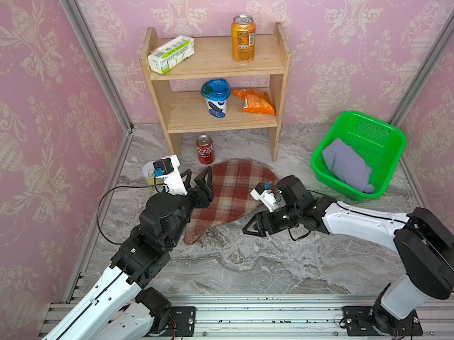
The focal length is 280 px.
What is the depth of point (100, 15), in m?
0.892
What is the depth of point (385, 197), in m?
1.004
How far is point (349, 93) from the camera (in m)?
1.137
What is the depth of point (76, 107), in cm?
90.2
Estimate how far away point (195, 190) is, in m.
0.598
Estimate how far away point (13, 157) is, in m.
0.666
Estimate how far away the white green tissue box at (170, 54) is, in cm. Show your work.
Real span ~ 15.3 cm
Endpoints: (148, 68), (193, 41)
Apparent span = sqrt((193 - 148)**2 + (68 - 41)**2) = 52 px
Depth = focal length * real span / apparent span = 280 * 15.3 / 52 = 82.4 cm
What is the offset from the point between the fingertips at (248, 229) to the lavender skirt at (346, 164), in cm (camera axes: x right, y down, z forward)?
35.6, -18.5, 17.1
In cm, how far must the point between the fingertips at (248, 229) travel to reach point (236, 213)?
10.7
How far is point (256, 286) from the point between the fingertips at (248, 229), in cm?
16.8
